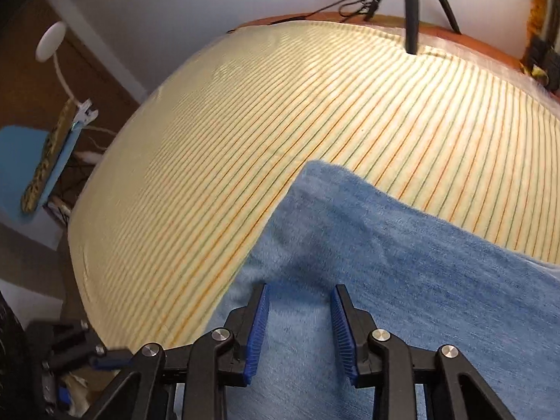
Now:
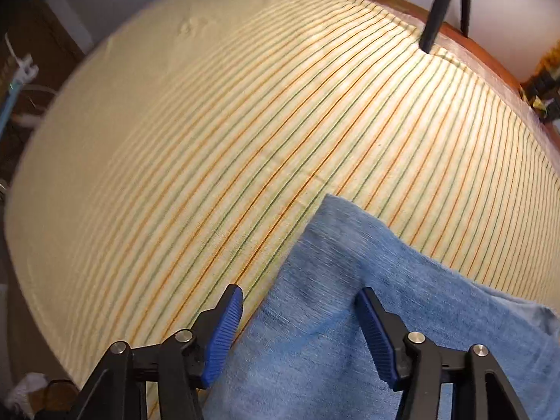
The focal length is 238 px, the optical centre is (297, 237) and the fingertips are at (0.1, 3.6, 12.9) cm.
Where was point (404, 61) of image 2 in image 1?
[389, 64]
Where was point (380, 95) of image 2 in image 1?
[365, 94]
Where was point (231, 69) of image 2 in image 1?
[249, 99]
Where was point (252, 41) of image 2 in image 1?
[265, 76]
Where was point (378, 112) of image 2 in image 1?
[362, 106]
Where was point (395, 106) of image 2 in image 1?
[378, 100]
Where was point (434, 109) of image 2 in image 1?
[417, 95]
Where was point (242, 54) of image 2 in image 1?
[257, 87]
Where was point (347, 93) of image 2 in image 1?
[336, 98]
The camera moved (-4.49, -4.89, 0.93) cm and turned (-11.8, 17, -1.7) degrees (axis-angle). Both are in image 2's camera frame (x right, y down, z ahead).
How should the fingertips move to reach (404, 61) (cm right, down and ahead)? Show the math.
Same point in image 1: (389, 64)
Lens distortion: large, but it has little effect on this depth
Without the rotation = (389, 64) rotated by (11.8, -17, 1.7) degrees = (330, -4)
Parallax in x = 330 - 404 = -74 px
Pixels from centre = 330 - 297 = 33 px
Depth = (focal length · move right - pixels from centre · move ahead) / parallax = (238 · (-4.49) - 33 · 0.93) / (-74) = (-1068.62 - 30.69) / (-74) = -1099.31 / (-74) = 14.9 cm
Right of the camera ≈ 9.3 cm
Down from the camera ≈ -15.4 cm
From the fingertips = (right, down, depth) - fingertips = (9.3, -15.4, 14.9) - (0.1, 3.6, 12.9) = (9.2, -19.0, 2.0) cm
If I closed now, would that point be between the fingertips? no
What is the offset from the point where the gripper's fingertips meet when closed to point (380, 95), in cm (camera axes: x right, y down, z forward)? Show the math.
Same point in image 1: (365, 94)
Lens distortion: large, but it has little effect on this depth
Without the rotation = (365, 94) rotated by (11.8, -17, 1.7) degrees = (303, 27)
Parallax in x = 303 - 380 = -77 px
Pixels from centre = 303 - 297 = 6 px
Depth = (focal length · move right - pixels from centre · move ahead) / parallax = (238 · (-4.49) - 6 · 0.93) / (-77) = (-1068.62 - 5.58) / (-77) = -1074.2 / (-77) = 14.0 cm
Right of the camera ≈ 5.9 cm
Down from the camera ≈ -10.1 cm
From the fingertips = (right, down, depth) - fingertips = (5.9, -10.1, 14.0) - (0.1, 3.6, 12.9) = (5.8, -13.7, 1.1) cm
If I closed now, would that point be between the fingertips? no
